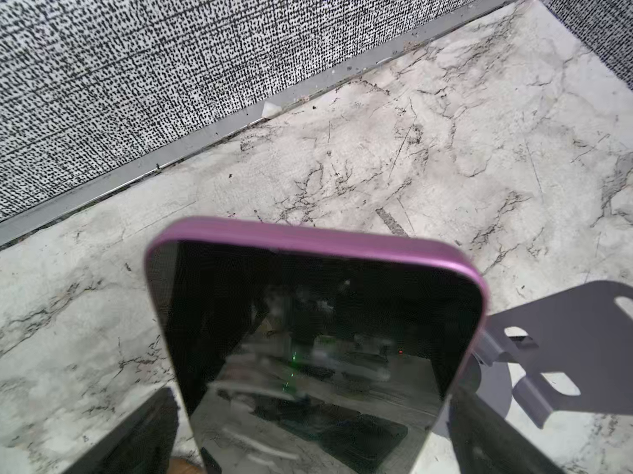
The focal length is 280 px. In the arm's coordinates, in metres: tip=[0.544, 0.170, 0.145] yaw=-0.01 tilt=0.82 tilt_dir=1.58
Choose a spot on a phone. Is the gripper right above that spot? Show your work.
Phone: pixel (321, 329)
Spot straight below the gripper: (308, 405)
Offset right in the image ≈ 0.004 m
Offset up in the image ≈ 0.020 m
Image right, in the arm's axes = (cos(yaw), sin(yaw)) = (cos(-0.01), sin(-0.01)) = (1.000, -0.010)
Image up, in the arm's axes = (-sin(yaw), cos(yaw)) = (0.010, 1.000)
Move = offset right · image right + offset up · image up = 0.004 · (1.000, -0.010) + 0.020 · (0.010, 1.000) = (0.004, 0.020) m
Goal = tip + move = (0.544, 0.170) + (0.004, 0.020) = (0.548, 0.190) m
Length of the move = √(0.004² + 0.020²) = 0.02040 m
Lined up (within 0.02 m)? 0.02040 ≥ 0.02, so no
